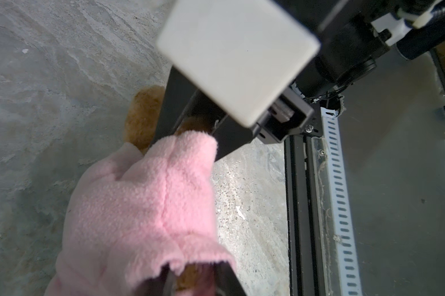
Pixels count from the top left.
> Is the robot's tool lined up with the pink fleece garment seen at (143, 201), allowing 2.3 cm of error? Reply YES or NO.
NO.
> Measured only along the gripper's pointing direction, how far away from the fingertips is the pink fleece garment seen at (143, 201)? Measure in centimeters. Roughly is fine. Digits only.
1
